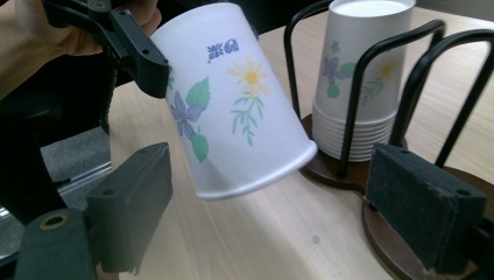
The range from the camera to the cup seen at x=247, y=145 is 11.3 centimetres.
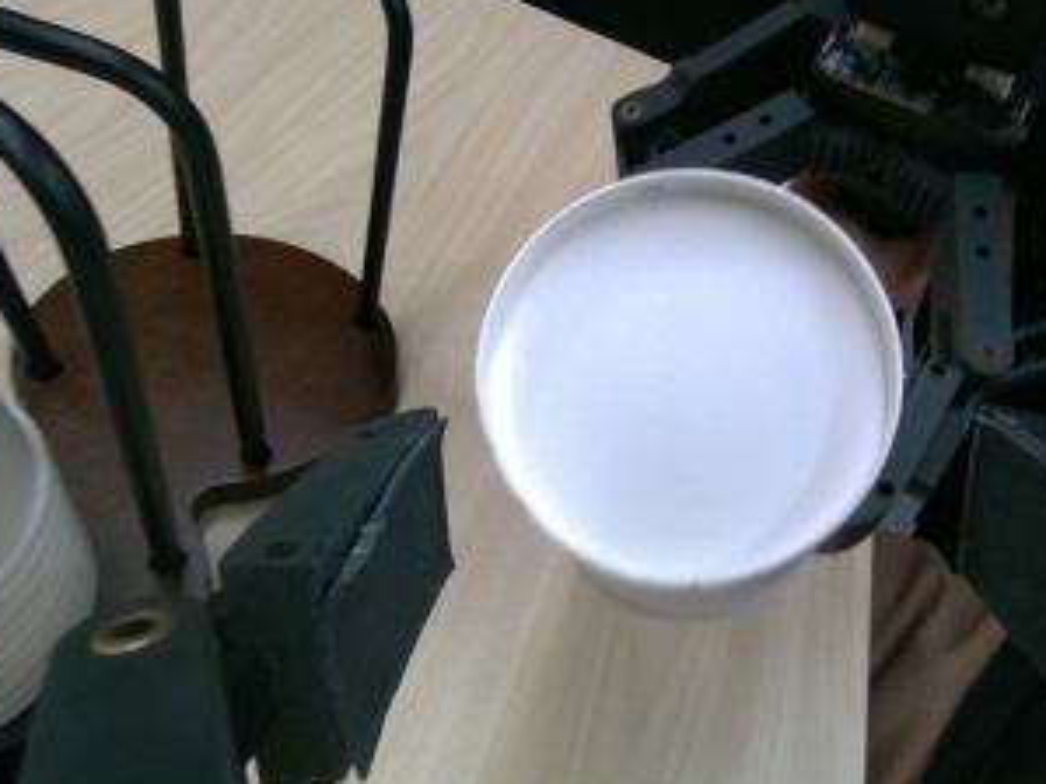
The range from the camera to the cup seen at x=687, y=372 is 9.5 centimetres.
